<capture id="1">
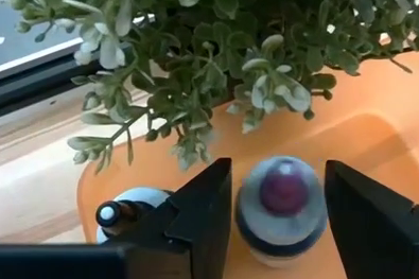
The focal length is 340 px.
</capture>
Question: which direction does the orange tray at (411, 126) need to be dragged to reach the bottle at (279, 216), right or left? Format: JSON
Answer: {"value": "left"}

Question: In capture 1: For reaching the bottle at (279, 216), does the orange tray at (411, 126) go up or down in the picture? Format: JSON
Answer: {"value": "down"}

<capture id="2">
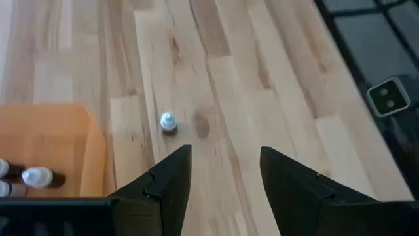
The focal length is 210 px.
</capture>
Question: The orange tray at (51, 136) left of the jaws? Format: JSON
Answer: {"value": true}

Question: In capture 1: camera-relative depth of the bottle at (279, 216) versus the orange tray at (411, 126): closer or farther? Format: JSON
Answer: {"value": "closer"}

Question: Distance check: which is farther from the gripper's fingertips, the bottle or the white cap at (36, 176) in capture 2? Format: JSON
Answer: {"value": "bottle"}

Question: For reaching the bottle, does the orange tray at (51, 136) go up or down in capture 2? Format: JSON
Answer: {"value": "down"}

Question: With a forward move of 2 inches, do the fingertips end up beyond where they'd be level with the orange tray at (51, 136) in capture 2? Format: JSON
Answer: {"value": false}

